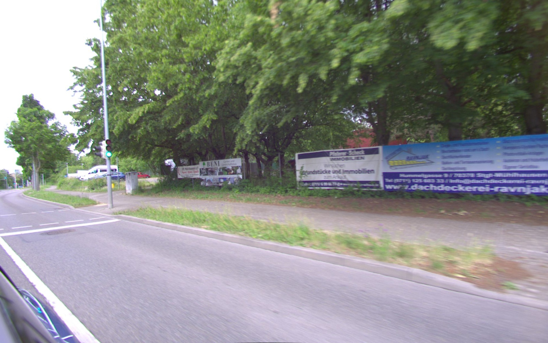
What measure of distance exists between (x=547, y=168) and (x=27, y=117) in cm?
4137

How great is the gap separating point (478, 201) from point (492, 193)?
530mm

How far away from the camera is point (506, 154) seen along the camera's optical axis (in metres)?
8.02

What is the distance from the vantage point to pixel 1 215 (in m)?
13.4

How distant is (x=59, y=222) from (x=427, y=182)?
13.1m

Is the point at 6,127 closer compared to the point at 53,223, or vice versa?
the point at 53,223

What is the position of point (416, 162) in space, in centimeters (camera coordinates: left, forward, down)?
(-493, 958, -27)

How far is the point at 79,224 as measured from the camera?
9835 millimetres

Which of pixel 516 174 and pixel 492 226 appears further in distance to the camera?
pixel 516 174

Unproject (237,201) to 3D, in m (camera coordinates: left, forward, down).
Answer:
(1.47, 13.11, 1.38)

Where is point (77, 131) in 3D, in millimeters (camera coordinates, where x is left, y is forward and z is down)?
(12418, 18361, -2428)

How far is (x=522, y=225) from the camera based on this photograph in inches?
241

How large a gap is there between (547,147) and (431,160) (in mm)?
2699

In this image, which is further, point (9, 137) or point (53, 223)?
point (9, 137)

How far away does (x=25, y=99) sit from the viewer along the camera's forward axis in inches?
1241

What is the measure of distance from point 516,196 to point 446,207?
6.45 feet

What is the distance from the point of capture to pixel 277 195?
13354mm

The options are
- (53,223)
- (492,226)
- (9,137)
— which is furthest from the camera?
(9,137)

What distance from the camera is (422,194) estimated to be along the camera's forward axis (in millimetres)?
9374

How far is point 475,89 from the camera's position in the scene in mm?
6953

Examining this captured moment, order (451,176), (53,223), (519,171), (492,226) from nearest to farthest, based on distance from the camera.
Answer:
(492,226) → (519,171) → (451,176) → (53,223)

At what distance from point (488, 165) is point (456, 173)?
32.8 inches

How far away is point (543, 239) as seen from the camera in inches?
202
